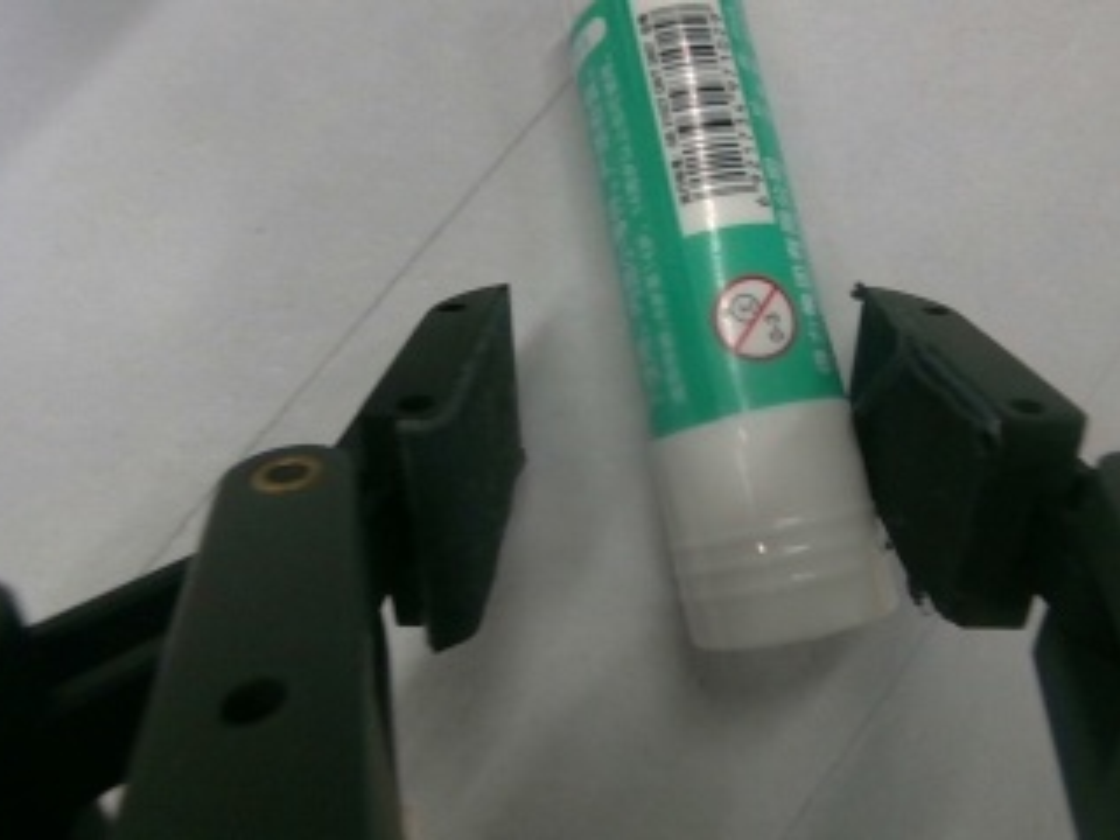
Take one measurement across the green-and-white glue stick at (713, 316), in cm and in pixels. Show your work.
Physical size ≈ 2.2 cm
Edge pixels: (635, 336), (812, 292)
Apparent size = √((812 - 635)² + (336 - 292)²) = 182 px
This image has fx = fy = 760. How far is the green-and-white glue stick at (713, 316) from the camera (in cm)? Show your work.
Distance = focal length · physical size / apparent size = 760 · 2.2 / 182 = 9.2 cm
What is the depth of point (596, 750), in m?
0.10
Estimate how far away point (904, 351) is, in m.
0.08
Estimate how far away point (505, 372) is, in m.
0.09
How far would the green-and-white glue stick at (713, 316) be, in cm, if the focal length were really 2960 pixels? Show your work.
Distance = focal length · physical size / apparent size = 2960 · 2.2 / 182 = 35.8 cm
